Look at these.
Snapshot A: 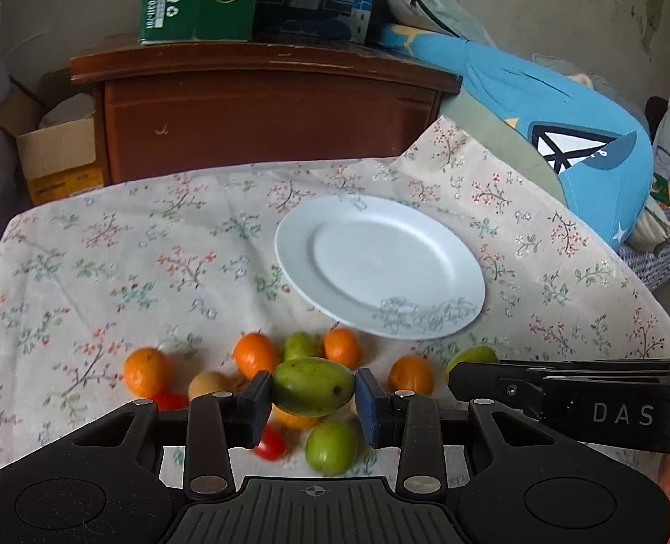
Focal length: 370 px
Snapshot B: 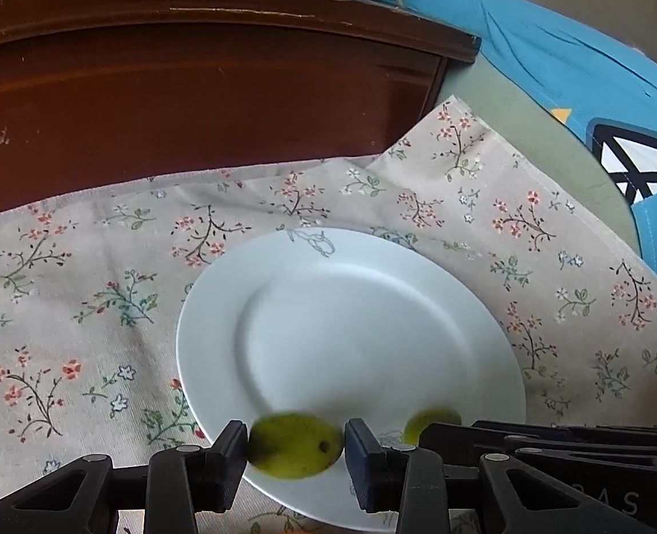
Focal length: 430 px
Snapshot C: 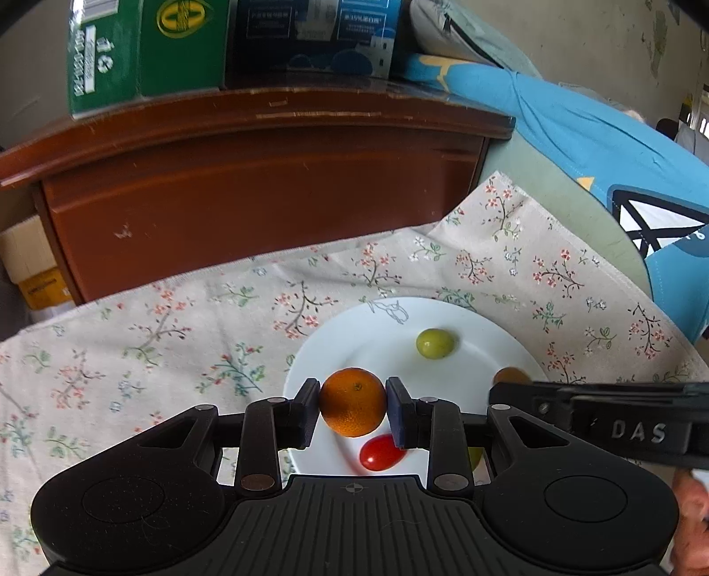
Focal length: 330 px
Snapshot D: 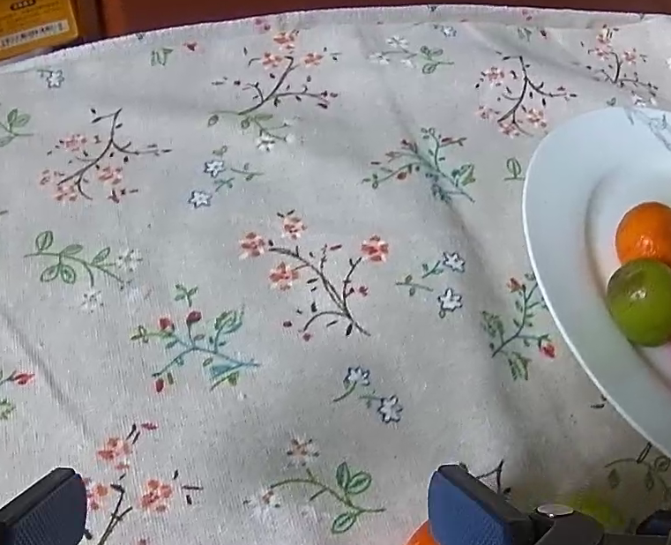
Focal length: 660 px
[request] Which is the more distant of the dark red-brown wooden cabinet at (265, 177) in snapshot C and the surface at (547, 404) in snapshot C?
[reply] The dark red-brown wooden cabinet at (265, 177) in snapshot C.
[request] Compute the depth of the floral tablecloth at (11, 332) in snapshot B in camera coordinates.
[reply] Roughly 18.8 centimeters.
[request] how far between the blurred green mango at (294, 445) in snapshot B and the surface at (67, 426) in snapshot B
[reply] Roughly 11.5 centimeters.
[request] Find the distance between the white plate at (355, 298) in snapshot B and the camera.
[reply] Roughly 26.9 centimeters.
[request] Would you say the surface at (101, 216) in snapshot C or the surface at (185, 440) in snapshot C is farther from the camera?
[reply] The surface at (101, 216) in snapshot C.
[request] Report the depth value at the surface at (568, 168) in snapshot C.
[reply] Roughly 26.3 centimeters.
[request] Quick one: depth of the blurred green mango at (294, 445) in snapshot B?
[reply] Roughly 13.1 centimeters.
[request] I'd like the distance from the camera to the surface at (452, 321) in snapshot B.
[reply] Roughly 27.3 centimeters.
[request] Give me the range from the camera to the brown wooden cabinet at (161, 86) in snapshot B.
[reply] Roughly 25.8 centimeters.
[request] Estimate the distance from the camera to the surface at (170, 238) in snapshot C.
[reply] Roughly 23.7 centimeters.
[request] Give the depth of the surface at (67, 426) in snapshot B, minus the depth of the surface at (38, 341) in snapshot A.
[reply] -4.0 centimeters.
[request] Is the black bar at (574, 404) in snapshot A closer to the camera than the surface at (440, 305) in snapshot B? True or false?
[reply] True.
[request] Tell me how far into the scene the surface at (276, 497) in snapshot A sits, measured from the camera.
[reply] Roughly 5.5 centimeters.
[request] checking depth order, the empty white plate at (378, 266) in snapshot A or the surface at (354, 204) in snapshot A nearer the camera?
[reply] The empty white plate at (378, 266) in snapshot A.
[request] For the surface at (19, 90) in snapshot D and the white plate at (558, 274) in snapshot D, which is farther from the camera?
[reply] The surface at (19, 90) in snapshot D.
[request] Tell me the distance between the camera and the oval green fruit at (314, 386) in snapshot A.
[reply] Roughly 13.7 centimeters.
